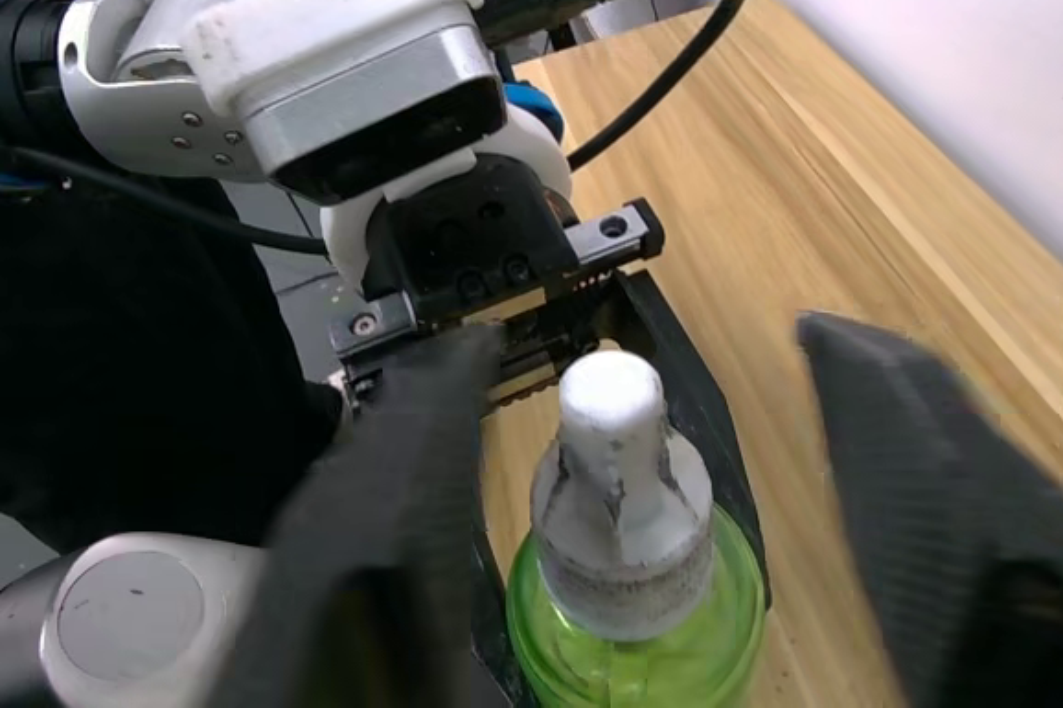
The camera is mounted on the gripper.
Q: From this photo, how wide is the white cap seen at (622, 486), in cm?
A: roughly 2.6 cm
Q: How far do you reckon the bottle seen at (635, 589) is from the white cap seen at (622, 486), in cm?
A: roughly 1.7 cm
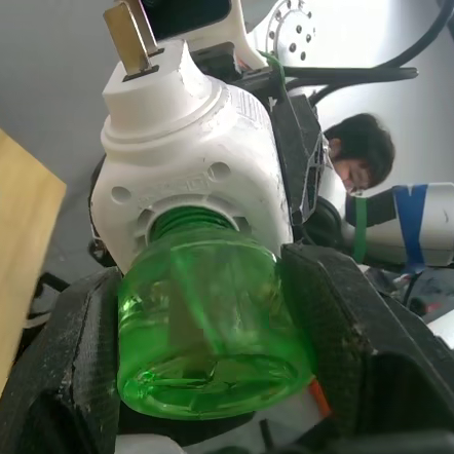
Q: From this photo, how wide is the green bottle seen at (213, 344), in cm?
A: roughly 3.7 cm
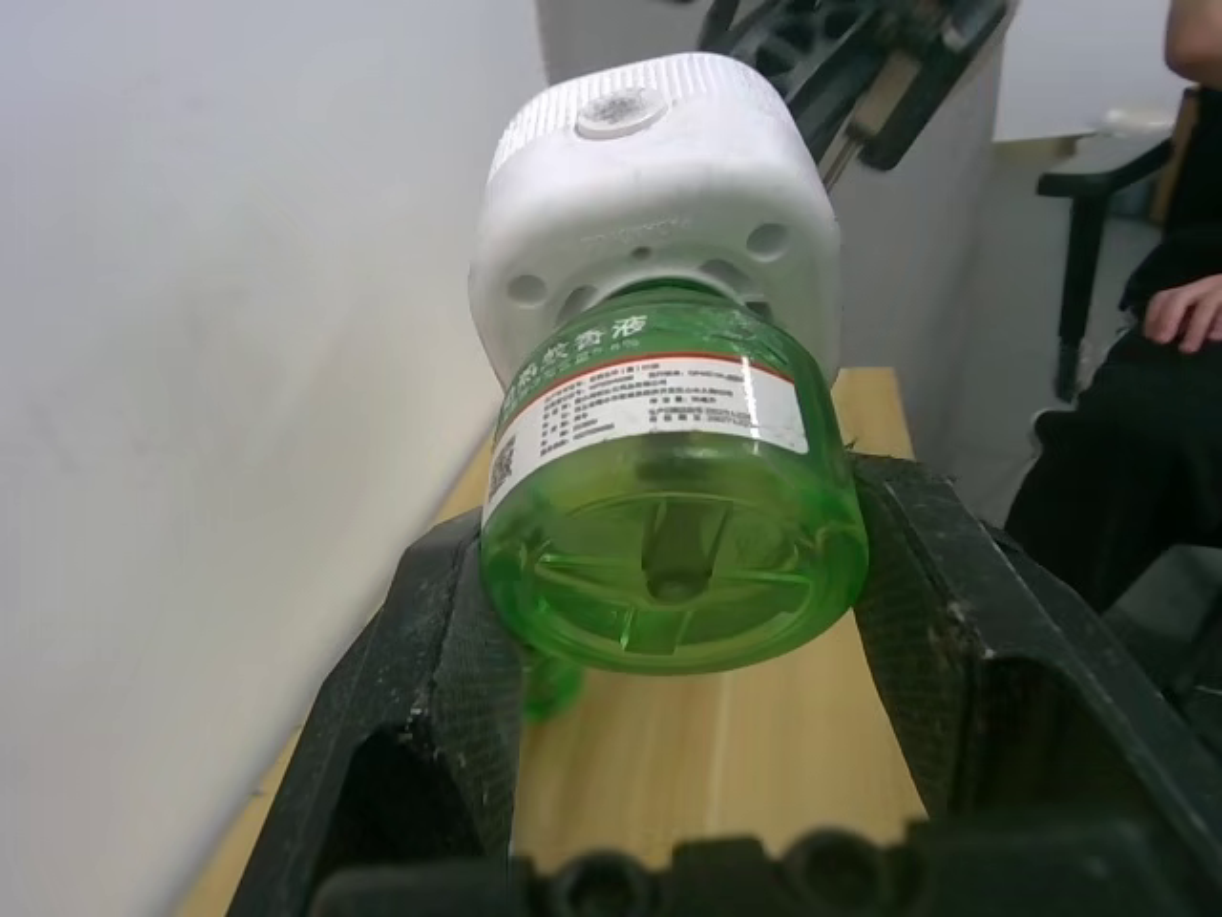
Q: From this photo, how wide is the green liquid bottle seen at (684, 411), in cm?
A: roughly 3.9 cm
